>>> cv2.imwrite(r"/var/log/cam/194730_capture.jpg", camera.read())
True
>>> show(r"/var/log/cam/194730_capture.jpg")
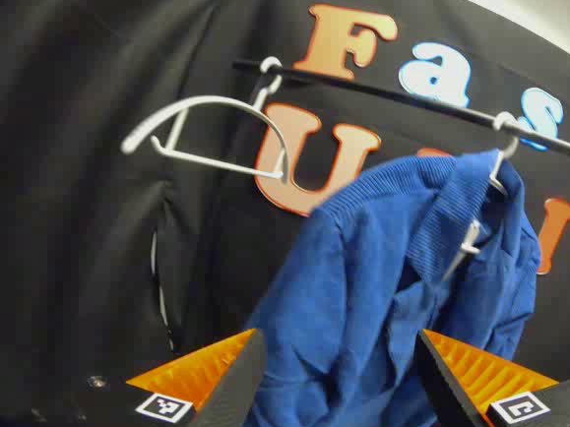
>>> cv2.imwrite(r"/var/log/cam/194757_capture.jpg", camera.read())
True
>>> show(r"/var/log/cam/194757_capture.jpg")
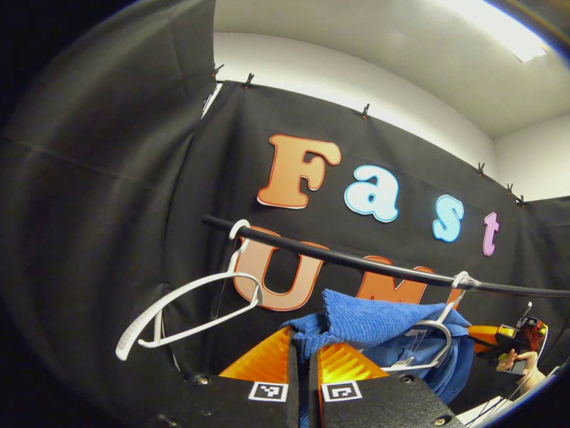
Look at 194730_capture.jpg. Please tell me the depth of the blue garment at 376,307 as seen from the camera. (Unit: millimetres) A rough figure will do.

231

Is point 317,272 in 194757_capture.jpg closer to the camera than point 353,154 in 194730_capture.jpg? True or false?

True.

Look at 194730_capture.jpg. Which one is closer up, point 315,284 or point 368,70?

point 315,284

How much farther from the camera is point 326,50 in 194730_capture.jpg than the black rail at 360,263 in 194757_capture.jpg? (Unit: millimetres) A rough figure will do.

512

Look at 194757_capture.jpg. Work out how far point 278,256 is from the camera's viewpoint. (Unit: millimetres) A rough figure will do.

684

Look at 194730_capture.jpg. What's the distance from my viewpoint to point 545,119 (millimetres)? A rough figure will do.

724

